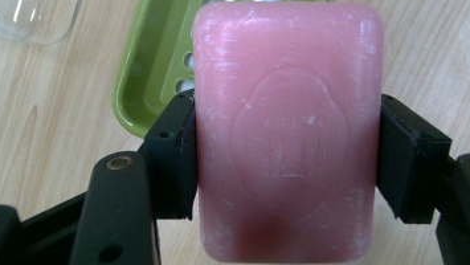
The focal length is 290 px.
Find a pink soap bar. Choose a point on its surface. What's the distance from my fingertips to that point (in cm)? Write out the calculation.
Where the fingertips would meet: pixel (278, 111), depth ≈ 11.2 cm
Pink soap bar: pixel (289, 54), depth ≈ 6.7 cm
Ahead = object depth - fingertip depth = 6.7 - 11.2 = -4.5 cm
Right of the fingertips ≈ -0.1 cm
Down from the fingertips ≈ -1.4 cm
Distance = √(ahead² + right² + down²) = √((-4.5)² + (-0.1)² + (-1.4)²) = 4.7 cm
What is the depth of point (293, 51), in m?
0.067
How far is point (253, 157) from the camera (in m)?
0.070
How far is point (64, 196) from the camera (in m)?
0.202
